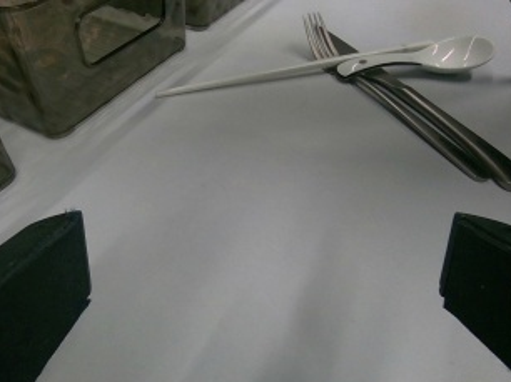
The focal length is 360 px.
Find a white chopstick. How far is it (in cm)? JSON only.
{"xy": [284, 72], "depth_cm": 28.3}
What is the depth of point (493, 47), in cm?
28.9
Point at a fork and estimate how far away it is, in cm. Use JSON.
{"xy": [324, 50], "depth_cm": 30.8}
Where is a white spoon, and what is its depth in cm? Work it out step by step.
Position in the image: (456, 54)
Edges: (340, 72), (493, 50)
Apparent size = √((493 - 340)² + (72 - 50)²) = 155 px
True size ≈ 12.7 cm
Distance from the camera = focal length × true size / apparent size = 360 × 12.7 / 155 = 29.5 cm
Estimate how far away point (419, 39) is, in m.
0.343
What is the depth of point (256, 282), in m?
0.166
